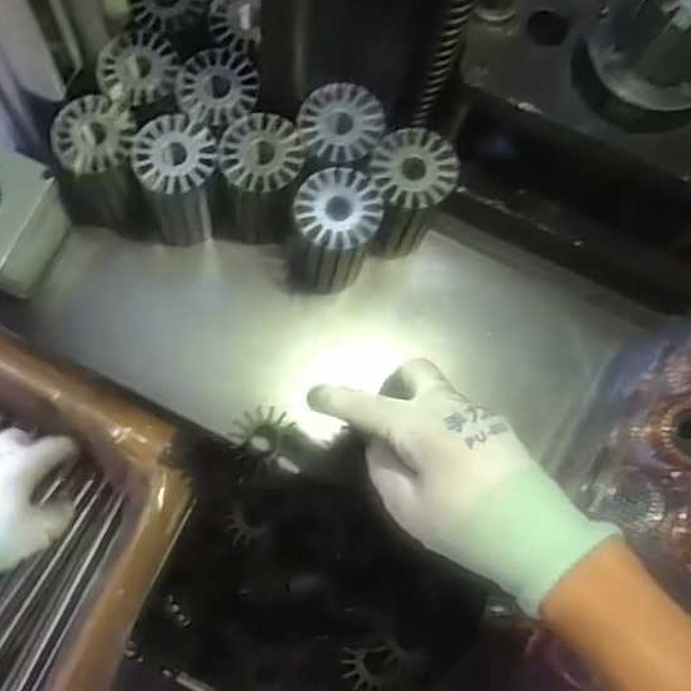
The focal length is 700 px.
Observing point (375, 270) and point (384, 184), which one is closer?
point (384, 184)

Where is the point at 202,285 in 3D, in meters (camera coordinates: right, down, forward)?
(-0.107, -0.044, 0.519)

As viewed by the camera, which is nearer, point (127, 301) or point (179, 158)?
point (179, 158)

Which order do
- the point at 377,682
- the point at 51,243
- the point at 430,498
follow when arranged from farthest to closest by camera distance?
1. the point at 51,243
2. the point at 377,682
3. the point at 430,498

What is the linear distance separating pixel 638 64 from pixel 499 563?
0.280 m

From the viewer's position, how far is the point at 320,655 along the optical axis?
0.446m

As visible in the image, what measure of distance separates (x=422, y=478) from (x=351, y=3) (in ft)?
1.233

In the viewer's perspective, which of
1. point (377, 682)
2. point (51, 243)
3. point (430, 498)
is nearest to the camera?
point (430, 498)

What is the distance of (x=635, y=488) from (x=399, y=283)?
206 mm

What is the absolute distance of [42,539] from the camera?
440 millimetres

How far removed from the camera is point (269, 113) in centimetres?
46.3

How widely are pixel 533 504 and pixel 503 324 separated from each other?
0.659ft

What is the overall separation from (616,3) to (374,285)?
0.693 feet

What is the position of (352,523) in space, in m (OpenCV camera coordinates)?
(0.004, 0.115, 0.449)

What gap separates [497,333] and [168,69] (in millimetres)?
286

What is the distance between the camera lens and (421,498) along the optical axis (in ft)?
1.219

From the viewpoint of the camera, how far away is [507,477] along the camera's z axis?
0.361 meters

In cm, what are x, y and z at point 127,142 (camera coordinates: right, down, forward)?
(-13.9, -12.8, 44.8)

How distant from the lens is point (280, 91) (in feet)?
1.471

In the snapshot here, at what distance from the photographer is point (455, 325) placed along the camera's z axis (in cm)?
52.9

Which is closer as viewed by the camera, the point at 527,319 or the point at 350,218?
the point at 350,218

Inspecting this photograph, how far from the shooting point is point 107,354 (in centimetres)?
50.7

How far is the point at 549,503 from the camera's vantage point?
35.5 cm
